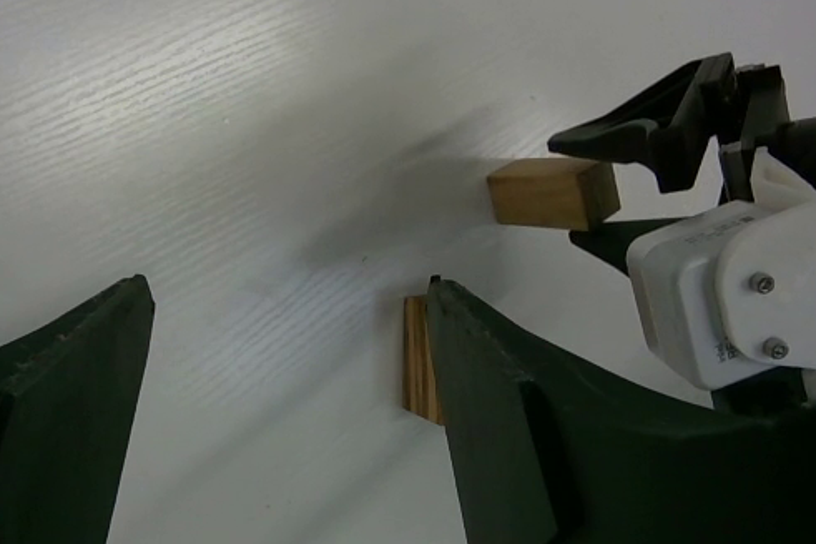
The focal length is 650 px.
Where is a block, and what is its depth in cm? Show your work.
Location: (544, 193)
Edge pixels: (491, 194), (617, 194)
Apparent span = 617 − 491 = 126 px
Actual span ≈ 6.5 cm
Depth = focal length × actual span / apparent span = 650 × 6.5 / 126 = 33.5 cm
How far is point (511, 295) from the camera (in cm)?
37.8
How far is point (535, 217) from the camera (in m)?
0.345
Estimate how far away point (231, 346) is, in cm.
28.5
